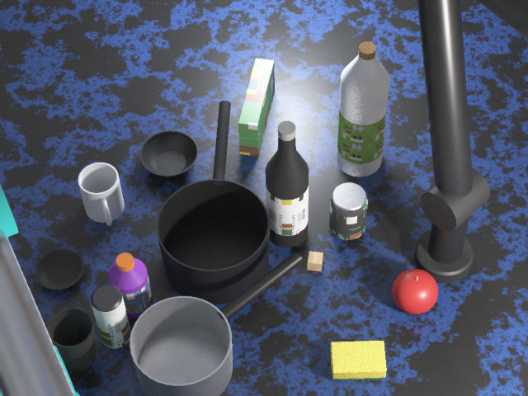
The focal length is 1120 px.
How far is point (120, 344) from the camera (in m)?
1.949
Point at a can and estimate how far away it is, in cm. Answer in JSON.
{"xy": [110, 316], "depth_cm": 186.9}
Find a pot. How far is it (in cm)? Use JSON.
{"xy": [214, 232], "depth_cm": 210.0}
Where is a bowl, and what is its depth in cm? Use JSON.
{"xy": [59, 269], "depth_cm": 205.8}
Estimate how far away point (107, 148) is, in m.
2.232
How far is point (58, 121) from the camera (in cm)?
227.7
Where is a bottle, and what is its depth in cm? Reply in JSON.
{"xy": [287, 190], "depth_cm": 193.9}
